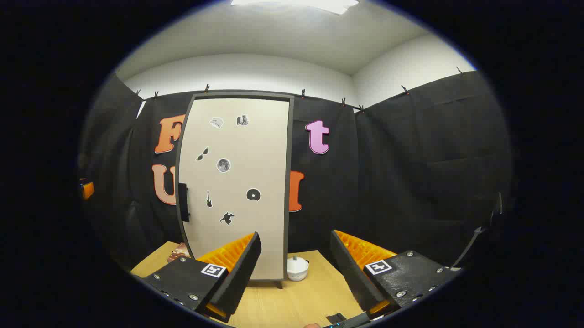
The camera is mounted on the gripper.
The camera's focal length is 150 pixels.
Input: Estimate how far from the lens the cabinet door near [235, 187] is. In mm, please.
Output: Around 436mm.
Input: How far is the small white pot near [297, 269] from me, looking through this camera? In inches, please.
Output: Around 22.0in.
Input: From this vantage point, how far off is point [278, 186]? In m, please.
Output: Around 0.465m.
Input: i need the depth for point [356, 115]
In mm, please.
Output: Around 1289mm.
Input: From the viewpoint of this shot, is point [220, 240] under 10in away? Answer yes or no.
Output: No.
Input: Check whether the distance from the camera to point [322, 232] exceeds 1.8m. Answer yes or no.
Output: No.
